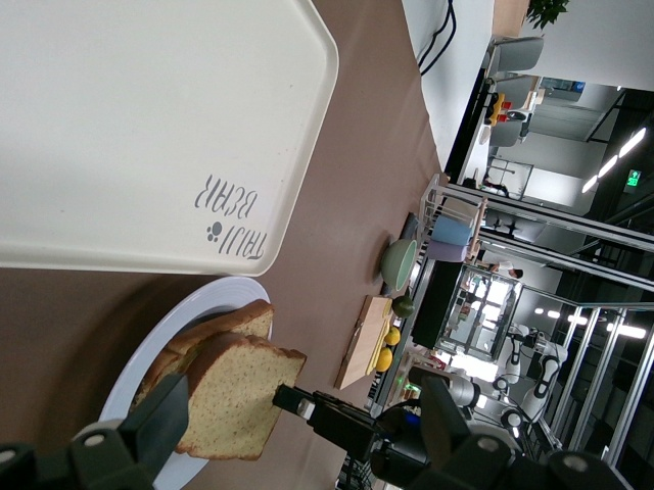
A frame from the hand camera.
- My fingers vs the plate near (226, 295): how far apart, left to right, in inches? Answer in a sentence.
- Compared with the fingertips, the plate near (226, 295) sits off to the side by 3.3 inches to the left.
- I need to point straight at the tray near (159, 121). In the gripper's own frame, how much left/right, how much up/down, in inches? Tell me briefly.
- You'd move 4.2 inches to the left and 5.5 inches up.
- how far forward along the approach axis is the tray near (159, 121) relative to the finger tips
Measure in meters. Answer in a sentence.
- The along-axis distance from the fingertips to the tray near (159, 121) works out to 0.116 meters.
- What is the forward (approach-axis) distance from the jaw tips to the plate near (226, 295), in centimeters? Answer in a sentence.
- In the pointing direction, the distance still to close between the jaws and the plate near (226, 295) is 19.2 centimeters.
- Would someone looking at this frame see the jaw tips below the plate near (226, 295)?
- Yes.
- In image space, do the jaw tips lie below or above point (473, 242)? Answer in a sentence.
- The jaw tips appear below point (473, 242) in the shot.
